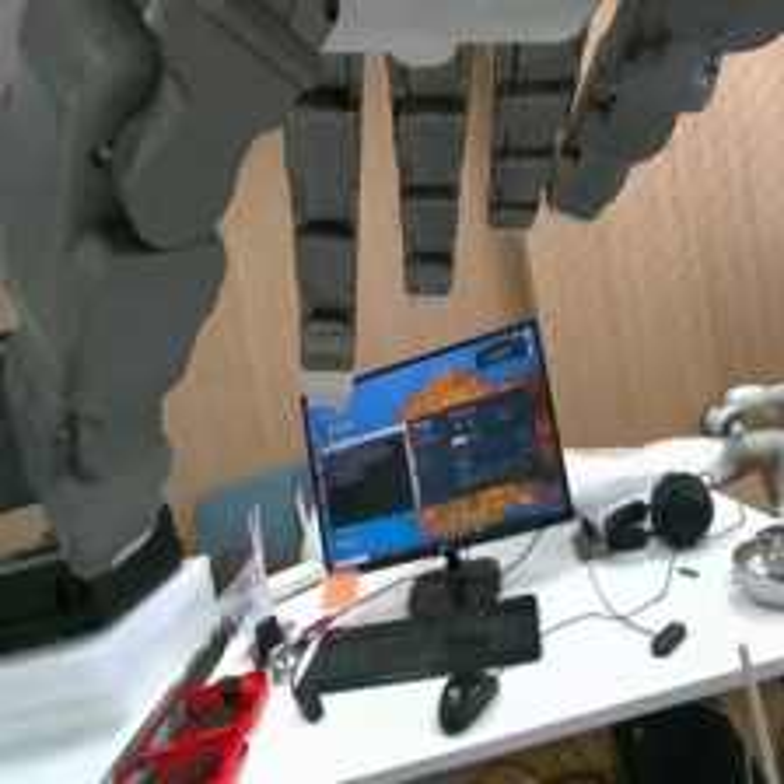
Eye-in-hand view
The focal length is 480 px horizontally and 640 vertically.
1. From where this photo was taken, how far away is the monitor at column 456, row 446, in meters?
~1.051 m
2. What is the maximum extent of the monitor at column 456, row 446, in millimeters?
~540 mm
